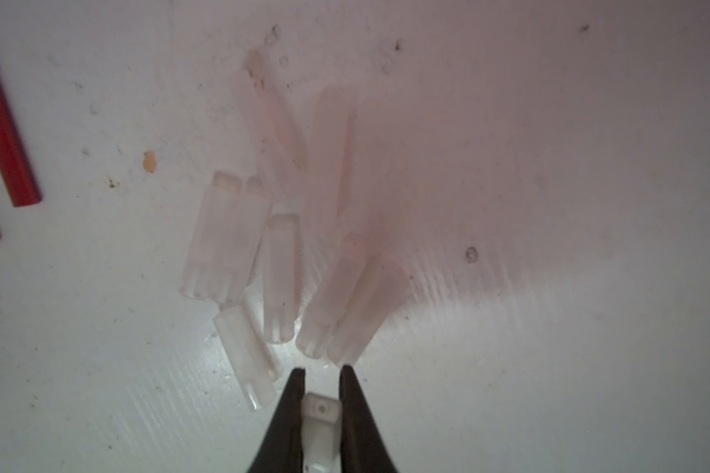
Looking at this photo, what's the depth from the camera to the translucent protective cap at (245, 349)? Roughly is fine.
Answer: 5 in.
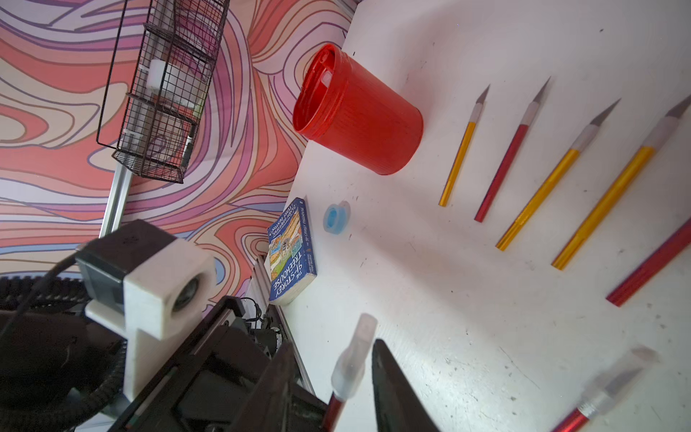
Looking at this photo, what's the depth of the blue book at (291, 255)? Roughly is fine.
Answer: 21 in.
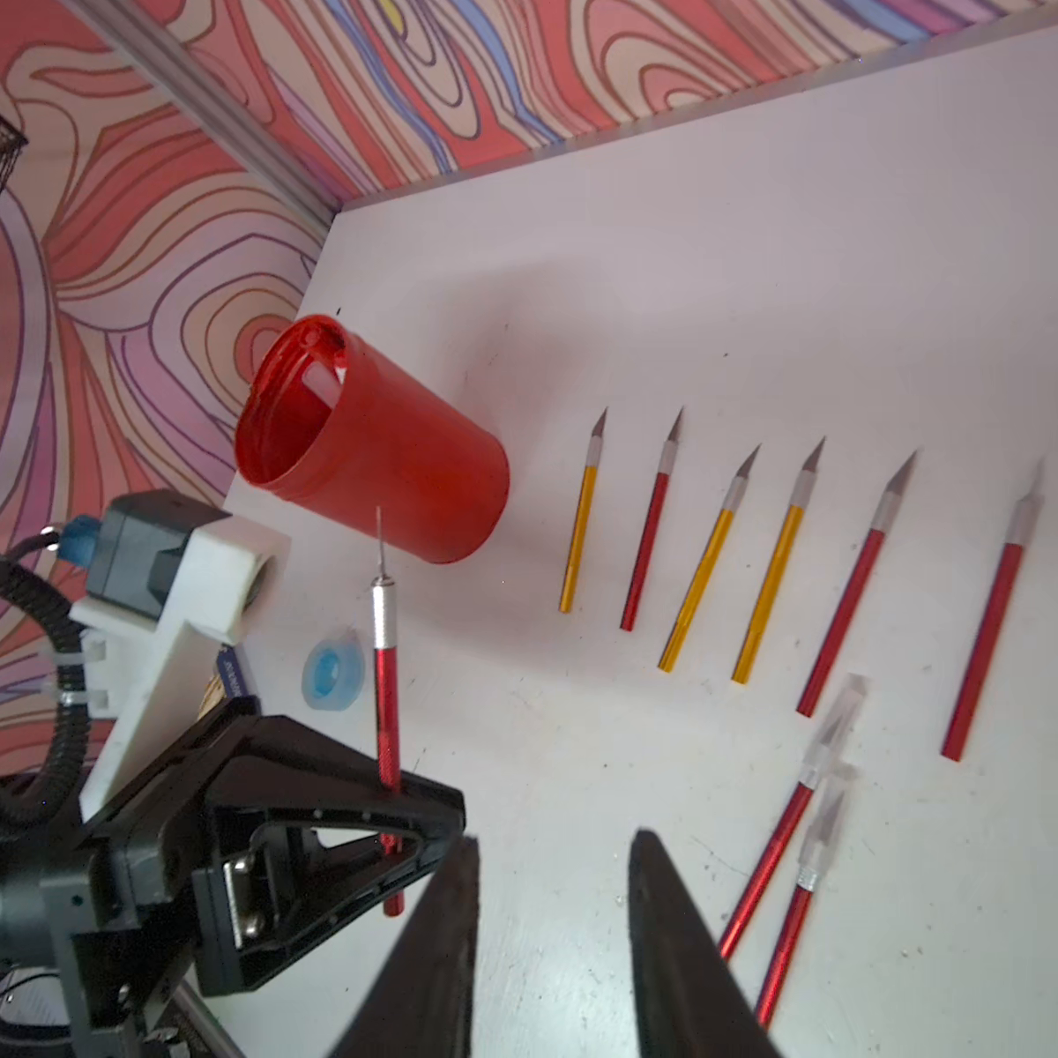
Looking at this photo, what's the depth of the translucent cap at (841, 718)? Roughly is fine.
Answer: 11 in.
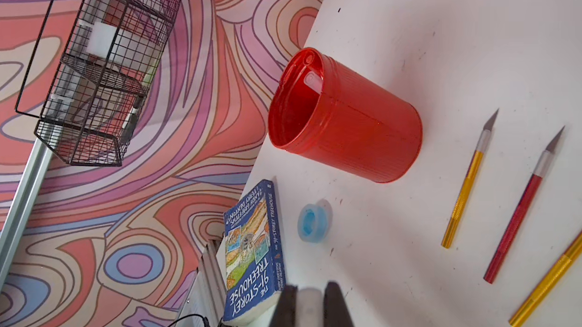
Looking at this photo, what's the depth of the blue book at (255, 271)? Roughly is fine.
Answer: 21 in.
